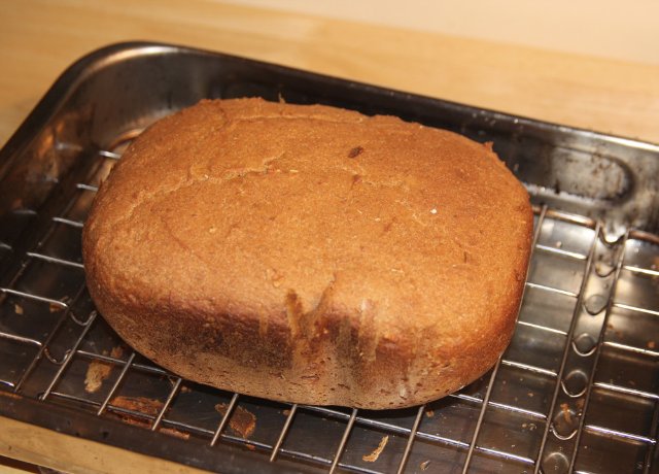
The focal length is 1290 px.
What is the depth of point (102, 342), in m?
0.558
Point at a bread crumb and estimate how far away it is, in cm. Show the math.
Location: (239, 419)
Edge pixels: (217, 404), (253, 431)
Apparent span = sqrt((253 - 217)^2 + (431 - 404)^2) = 45 px
True span: about 1.9 cm
Distance = focal length * true span / apparent span = 1290 * 1.9 / 45 = 54.5 cm
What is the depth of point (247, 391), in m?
0.526
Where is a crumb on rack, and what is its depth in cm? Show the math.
Location: (100, 371)
Edge pixels: (84, 391), (118, 346)
Apparent span = sqrt((118 - 84)^2 + (391 - 346)^2) = 56 px
True span: about 2.4 cm
Distance = focal length * true span / apparent span = 1290 * 2.4 / 56 = 55.3 cm
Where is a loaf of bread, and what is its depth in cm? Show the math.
Location: (311, 254)
Edge pixels: (85, 232), (524, 272)
Apparent span = sqrt((524 - 85)^2 + (272 - 232)^2) = 441 px
True span: about 17.5 cm
Distance = focal length * true span / apparent span = 1290 * 17.5 / 441 = 51.2 cm
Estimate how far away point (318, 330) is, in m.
0.499
